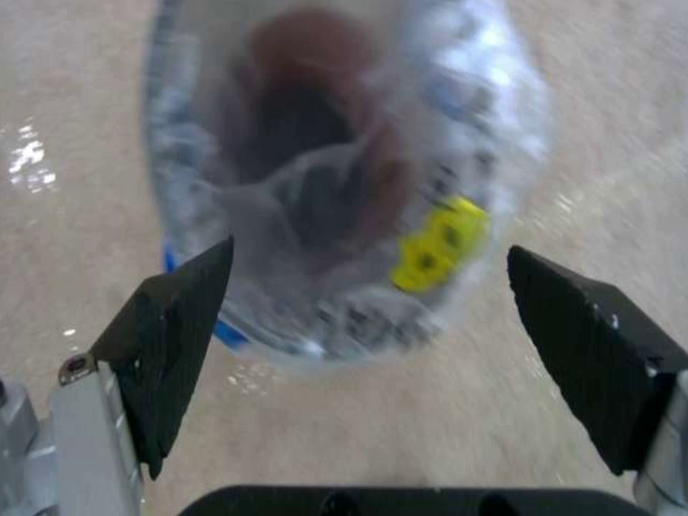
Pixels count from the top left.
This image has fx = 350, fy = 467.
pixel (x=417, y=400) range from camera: 21 inches
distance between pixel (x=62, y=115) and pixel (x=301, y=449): 18 inches
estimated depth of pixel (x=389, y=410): 20 inches
